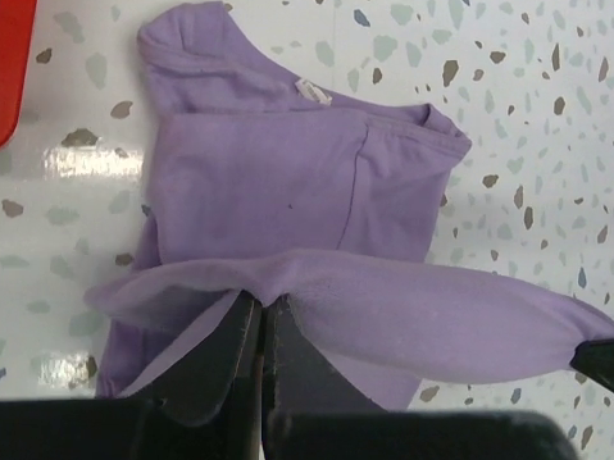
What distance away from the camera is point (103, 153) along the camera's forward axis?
0.283m

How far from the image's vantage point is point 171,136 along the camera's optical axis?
28.8 centimetres

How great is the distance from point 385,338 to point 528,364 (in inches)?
3.98

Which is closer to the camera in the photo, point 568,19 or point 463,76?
point 463,76

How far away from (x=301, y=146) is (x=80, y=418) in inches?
12.21

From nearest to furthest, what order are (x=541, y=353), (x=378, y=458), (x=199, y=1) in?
(x=378, y=458), (x=541, y=353), (x=199, y=1)

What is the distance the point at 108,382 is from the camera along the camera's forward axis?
0.927ft

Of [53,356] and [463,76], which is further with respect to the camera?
[463,76]

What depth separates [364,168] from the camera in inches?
14.20

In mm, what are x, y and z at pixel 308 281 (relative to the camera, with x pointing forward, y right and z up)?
(150, 0, -15)

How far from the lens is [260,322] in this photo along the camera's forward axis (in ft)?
0.384

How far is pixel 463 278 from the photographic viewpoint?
0.688 ft

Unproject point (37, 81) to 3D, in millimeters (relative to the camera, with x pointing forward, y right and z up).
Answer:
(264, -147, 81)

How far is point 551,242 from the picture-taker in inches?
18.79

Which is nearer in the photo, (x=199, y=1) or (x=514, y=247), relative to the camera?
(x=199, y=1)

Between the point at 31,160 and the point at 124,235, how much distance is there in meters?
0.064

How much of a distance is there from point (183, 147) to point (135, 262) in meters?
0.073

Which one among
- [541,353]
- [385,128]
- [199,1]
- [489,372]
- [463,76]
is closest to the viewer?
[489,372]

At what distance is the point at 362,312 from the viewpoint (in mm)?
165

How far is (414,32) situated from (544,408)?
36.9 cm

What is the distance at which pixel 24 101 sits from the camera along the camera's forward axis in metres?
0.262

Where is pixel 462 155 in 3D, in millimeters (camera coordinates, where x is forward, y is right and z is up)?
(389, 120, 58)

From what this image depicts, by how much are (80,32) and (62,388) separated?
202mm
